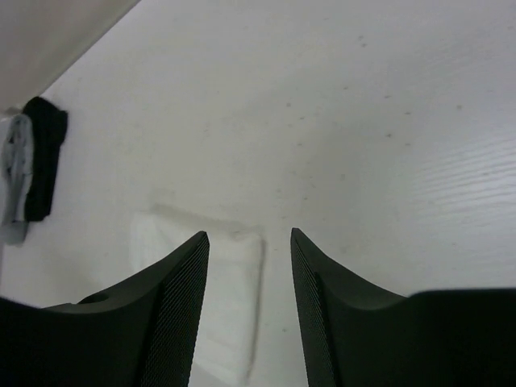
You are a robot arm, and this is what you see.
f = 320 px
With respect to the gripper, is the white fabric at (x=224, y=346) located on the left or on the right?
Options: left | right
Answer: left
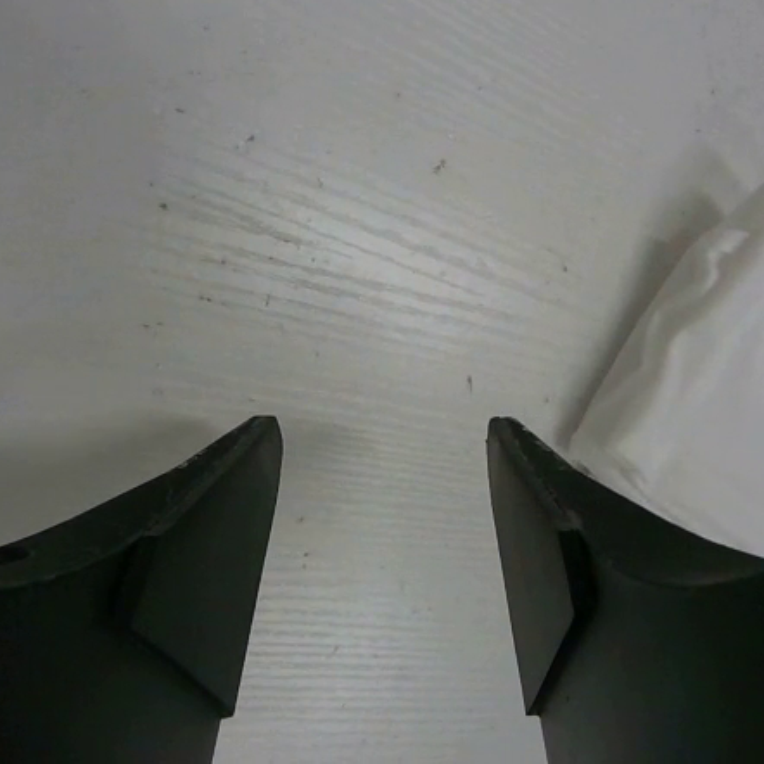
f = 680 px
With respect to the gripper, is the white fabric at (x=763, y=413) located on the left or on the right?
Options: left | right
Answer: right
